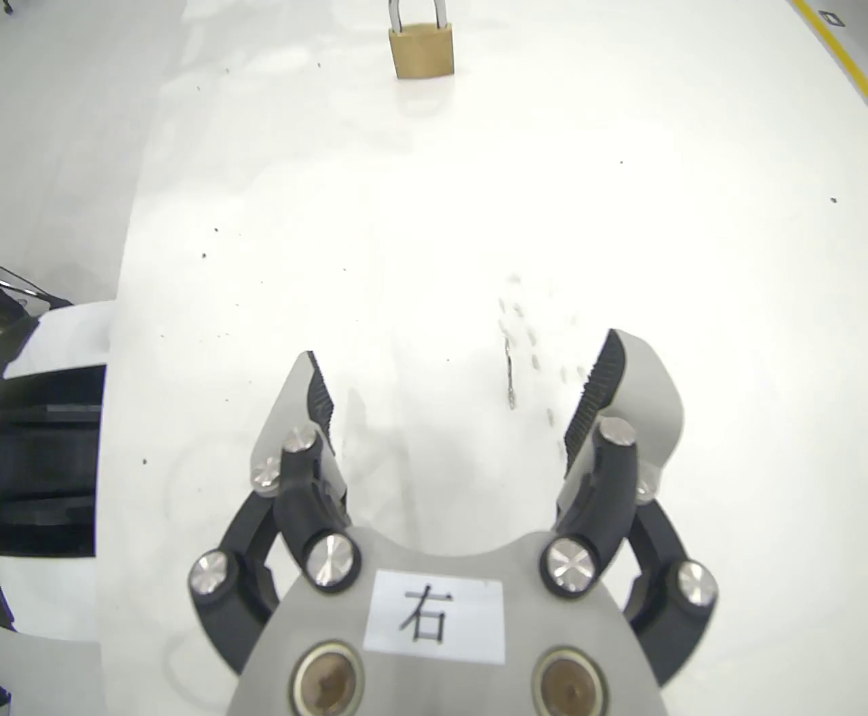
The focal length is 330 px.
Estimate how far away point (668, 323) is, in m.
0.174
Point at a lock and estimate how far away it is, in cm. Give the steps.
Pixel: (422, 51)
Opposite edges: (389, 40), (452, 37)
Span in the image = sqrt((452 - 389)^2 + (40 - 37)^2) = 63 px
Actual span ≈ 4.4 cm
Depth = focal length * actual span / span in the image = 330 * 4.4 / 63 = 23.0 cm
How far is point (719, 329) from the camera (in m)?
0.171
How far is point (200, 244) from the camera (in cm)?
21.8
